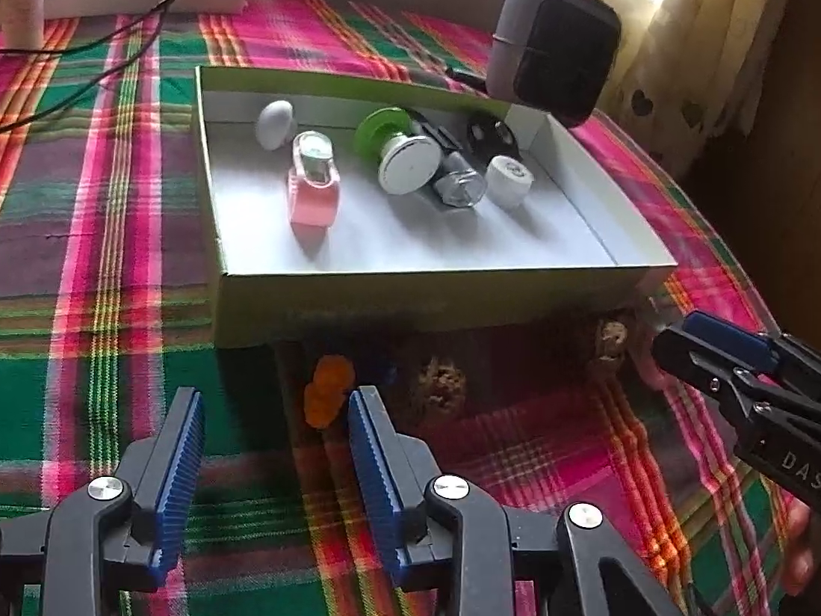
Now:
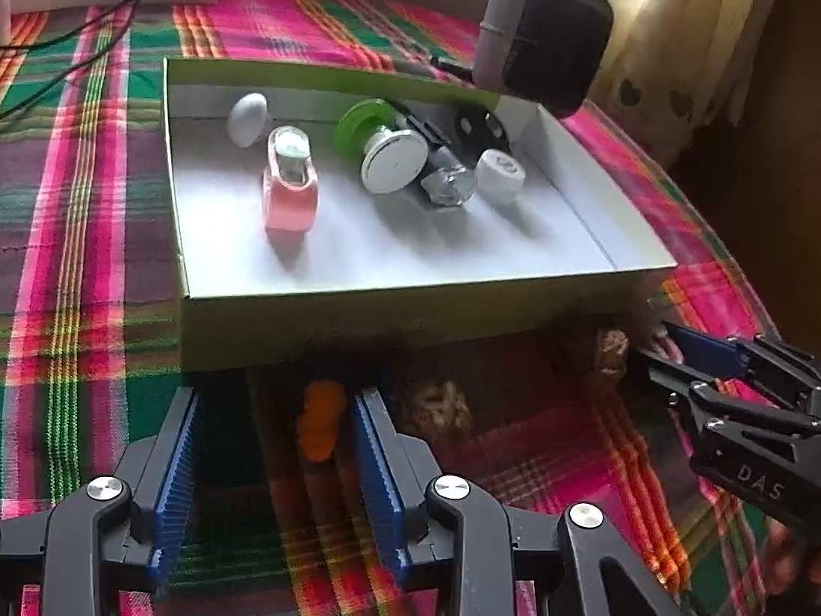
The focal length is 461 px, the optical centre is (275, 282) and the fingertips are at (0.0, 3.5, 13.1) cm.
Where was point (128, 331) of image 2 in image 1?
[166, 311]
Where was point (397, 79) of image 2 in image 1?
[413, 88]
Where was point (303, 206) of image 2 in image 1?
[326, 203]
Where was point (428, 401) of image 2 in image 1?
[437, 380]
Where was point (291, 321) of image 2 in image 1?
[314, 306]
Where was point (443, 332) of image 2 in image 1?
[452, 319]
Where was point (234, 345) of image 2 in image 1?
[264, 323]
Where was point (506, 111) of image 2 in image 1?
[516, 119]
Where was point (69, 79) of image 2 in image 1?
[103, 83]
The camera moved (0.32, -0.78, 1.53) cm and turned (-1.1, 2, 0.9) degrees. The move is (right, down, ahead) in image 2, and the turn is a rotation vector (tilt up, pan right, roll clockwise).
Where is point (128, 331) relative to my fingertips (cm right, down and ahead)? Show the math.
Same point in image 1: (166, 311)
Lens distortion: small
Corrected for the turn = (166, 311) rotated by (1.1, -2, -0.9) degrees = (149, 304)
Shift in y = 304 - 331 = -27 px
Pixels from centre = 304 - 282 = 22 px
Depth = (focal length * move down - pixels from centre * move ahead) / shift = (461 * (-0.78) - 22 * 1.53) / (-27) = (-359.58 - 33.66) / (-27) = -393.24 / (-27) = 14.6 cm
Right of the camera: about -4.8 cm
Down from the camera: about 1.6 cm
From the fingertips = (right, down, depth) - fingertips = (-4.8, 1.6, 14.6) - (0.0, 3.5, 13.1) = (-4.8, -1.9, 1.5) cm
If I closed now, would that point be between the fingertips? no
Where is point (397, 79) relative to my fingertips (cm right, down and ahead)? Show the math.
Same point in image 1: (413, 88)
Lens distortion: too large to triangulate
Estimated depth: about 23.1 cm
Right of the camera: about 6.7 cm
Down from the camera: about -11.2 cm
From the fingertips = (right, down, depth) - fingertips = (6.7, -11.2, 23.1) - (0.0, 3.5, 13.1) = (6.7, -14.7, 10.0) cm
If I closed now, would that point be between the fingertips? no
